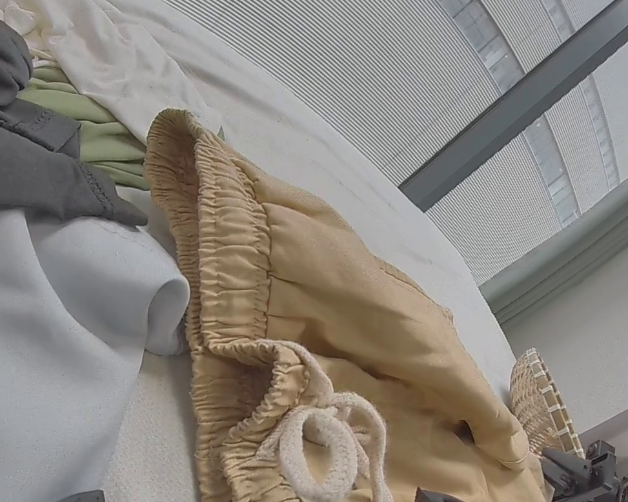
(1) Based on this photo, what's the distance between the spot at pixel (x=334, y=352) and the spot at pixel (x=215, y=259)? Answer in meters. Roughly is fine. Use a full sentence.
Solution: The spot at pixel (x=334, y=352) and the spot at pixel (x=215, y=259) sit about 0.07 metres from each other.
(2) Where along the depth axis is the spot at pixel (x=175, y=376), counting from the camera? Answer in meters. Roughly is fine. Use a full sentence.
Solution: The spot at pixel (x=175, y=376) lies at roughly 0.12 metres from the camera.
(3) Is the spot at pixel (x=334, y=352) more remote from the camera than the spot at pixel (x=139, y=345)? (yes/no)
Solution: Yes.
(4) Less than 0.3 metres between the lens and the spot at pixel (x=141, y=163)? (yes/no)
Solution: Yes.
